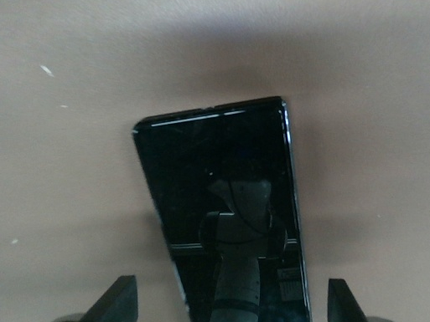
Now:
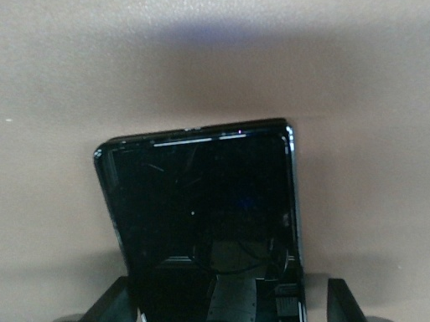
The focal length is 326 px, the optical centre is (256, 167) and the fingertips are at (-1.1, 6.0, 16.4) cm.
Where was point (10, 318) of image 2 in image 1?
[61, 272]
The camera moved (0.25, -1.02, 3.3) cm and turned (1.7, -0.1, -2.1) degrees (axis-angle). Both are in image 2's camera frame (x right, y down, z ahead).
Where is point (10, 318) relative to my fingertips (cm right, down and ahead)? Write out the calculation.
Match in image 1: (61, 272)
Lens distortion: small
With the camera's turn undone = (61, 272) rotated by (-1.7, 0.1, 2.1) degrees = (56, 275)
Disparity in x = 56 - 10 = 46 px
Pixels from centre = 56 - 256 = -200 px
Depth = (focal length · move right - pixels from centre · move ahead) / disparity = (326 · 0.25 - (-200) · 3.3) / 46 = (81.5 - (-660)) / 46 = 741.5 / 46 = 16.1 cm
Right of the camera ≈ -12.3 cm
Down from the camera ≈ 7.6 cm
From the fingertips = (right, down, depth) - fingertips = (-12.3, 7.6, 16.1) - (-1.1, 6.0, 16.4) = (-11.2, 1.6, -0.3) cm
Is that point where the fingertips would close? no
